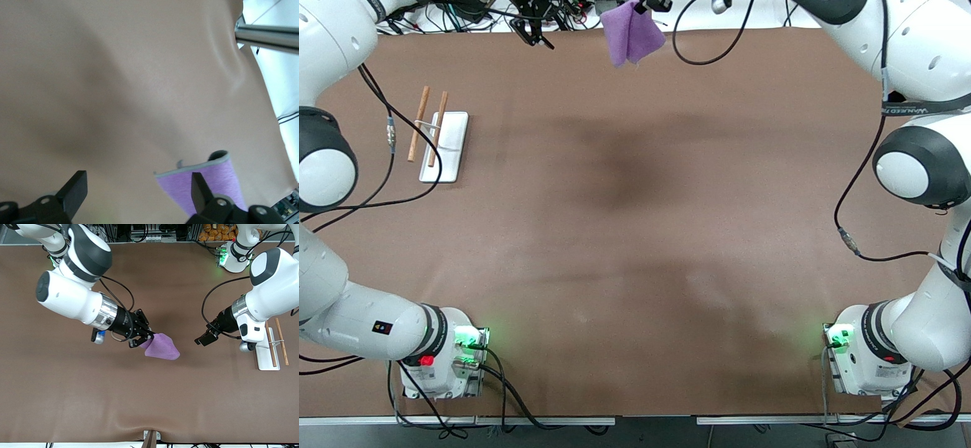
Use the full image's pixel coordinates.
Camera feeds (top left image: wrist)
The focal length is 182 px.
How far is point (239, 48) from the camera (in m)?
0.538
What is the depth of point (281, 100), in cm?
71.6
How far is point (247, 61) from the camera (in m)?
0.571
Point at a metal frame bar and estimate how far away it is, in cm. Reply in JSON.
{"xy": [266, 35], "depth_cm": 42.4}
